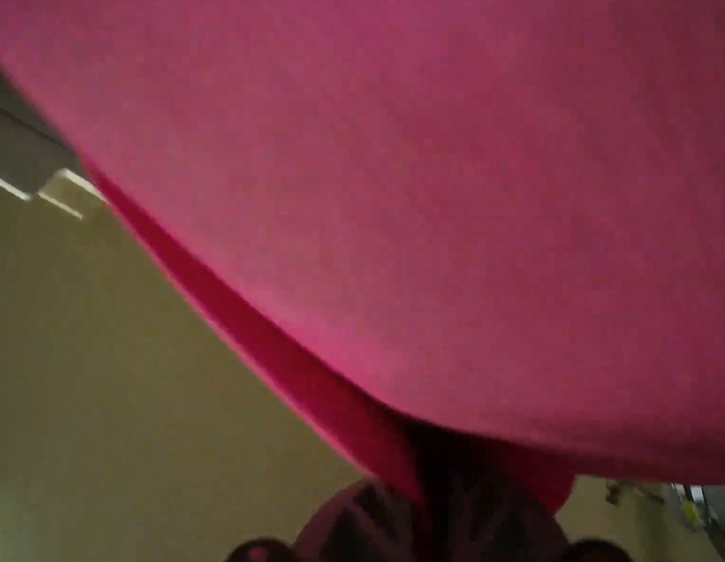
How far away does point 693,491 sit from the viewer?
1323mm

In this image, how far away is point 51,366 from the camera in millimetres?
1597

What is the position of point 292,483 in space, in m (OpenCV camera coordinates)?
(-0.308, 0.841, 1.882)

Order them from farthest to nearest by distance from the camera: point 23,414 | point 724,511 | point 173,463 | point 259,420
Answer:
point 259,420
point 173,463
point 23,414
point 724,511

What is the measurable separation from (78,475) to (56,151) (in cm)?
127.8

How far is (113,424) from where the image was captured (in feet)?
5.37

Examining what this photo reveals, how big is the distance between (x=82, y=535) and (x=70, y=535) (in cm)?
3.8

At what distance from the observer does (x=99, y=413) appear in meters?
1.62

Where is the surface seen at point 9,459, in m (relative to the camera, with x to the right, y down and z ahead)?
(-1.198, 0.564, 1.425)

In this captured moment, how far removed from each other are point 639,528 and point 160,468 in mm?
2065

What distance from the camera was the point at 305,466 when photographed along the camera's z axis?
6.334 feet

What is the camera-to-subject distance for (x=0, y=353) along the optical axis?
152.1 centimetres

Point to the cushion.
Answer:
(483, 135)

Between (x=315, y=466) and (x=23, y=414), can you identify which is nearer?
(x=23, y=414)

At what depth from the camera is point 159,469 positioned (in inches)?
65.28

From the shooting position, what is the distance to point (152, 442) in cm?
167.8

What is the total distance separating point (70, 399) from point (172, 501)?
1.683 feet

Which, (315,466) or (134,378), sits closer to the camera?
(134,378)
